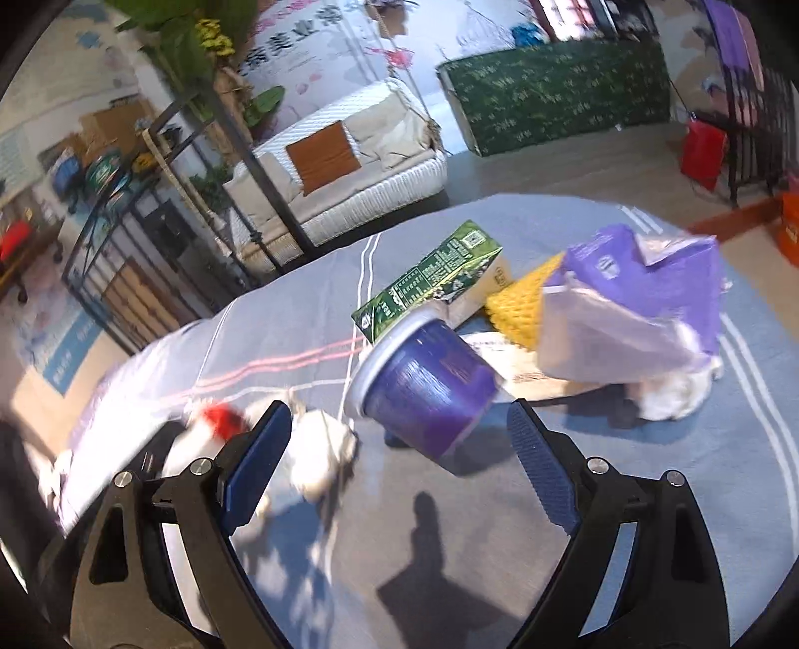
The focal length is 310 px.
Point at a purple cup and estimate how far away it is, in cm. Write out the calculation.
Location: (429, 385)
Edges: (375, 342), (480, 417)
Size in pixels = sqrt((480 - 375)^2 + (417 - 342)^2) = 129 px
Physical size ≈ 5.8 cm
Depth = focal length * physical size / size in pixels = 310 * 5.8 / 129 = 13.9 cm
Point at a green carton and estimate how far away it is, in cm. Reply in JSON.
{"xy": [434, 280], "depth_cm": 21.0}
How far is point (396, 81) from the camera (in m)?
1.244
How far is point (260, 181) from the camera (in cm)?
66.9
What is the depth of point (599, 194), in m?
1.066
